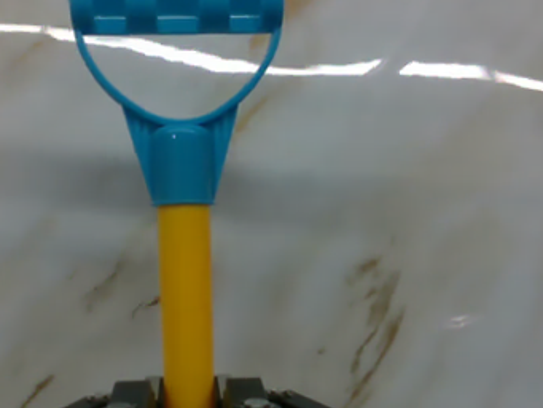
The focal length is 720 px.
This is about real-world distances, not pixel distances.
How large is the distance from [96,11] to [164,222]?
5.9cm

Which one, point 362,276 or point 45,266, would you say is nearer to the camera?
point 45,266

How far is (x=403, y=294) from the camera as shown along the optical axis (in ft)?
1.054

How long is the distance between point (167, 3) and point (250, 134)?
151mm

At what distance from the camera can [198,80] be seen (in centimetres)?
33.4

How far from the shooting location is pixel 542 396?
12.54 inches

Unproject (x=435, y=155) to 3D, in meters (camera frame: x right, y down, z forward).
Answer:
(0.075, -0.023, 0.341)

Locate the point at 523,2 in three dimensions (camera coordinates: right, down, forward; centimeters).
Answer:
(12.4, -10.0, 37.1)

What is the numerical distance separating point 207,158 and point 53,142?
171 millimetres

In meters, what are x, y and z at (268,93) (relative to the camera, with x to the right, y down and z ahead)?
(-0.002, -0.052, 0.337)

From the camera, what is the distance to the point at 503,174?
0.344m

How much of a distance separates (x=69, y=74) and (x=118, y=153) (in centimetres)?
4.5

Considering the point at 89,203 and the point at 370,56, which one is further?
the point at 370,56

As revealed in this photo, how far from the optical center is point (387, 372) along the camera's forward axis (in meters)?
0.311

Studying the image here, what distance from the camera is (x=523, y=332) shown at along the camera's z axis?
32.5cm

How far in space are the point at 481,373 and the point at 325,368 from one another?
0.218 ft

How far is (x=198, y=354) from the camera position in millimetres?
159

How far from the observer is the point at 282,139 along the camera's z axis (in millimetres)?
332

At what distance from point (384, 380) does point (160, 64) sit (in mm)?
172

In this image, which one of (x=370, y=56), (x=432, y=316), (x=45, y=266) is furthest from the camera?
(x=370, y=56)

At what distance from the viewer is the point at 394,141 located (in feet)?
1.116

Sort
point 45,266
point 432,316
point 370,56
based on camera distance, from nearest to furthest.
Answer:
point 45,266 < point 432,316 < point 370,56

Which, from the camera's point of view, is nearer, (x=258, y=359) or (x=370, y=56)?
(x=258, y=359)
